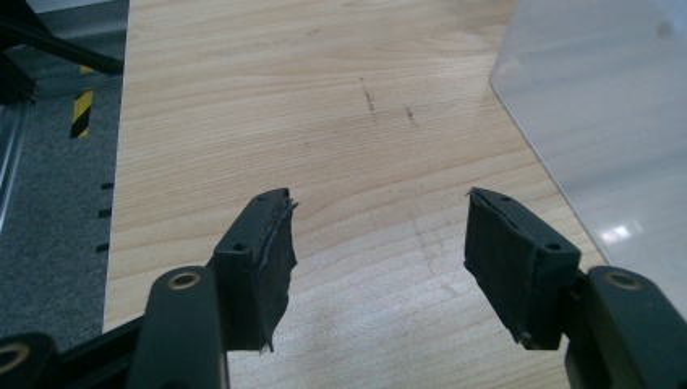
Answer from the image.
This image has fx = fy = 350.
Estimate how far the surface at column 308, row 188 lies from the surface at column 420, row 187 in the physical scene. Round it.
That's roughly 6 cm.
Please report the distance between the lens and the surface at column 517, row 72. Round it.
19 cm from the camera.
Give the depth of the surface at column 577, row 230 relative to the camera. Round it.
17 cm or so.
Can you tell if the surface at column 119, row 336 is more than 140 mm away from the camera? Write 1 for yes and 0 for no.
0
